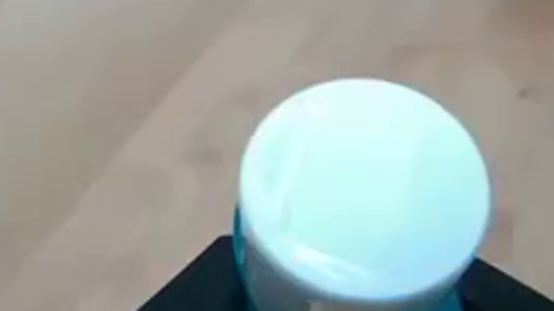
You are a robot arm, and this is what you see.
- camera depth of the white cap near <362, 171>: 7 cm
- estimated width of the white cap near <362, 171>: 2 cm
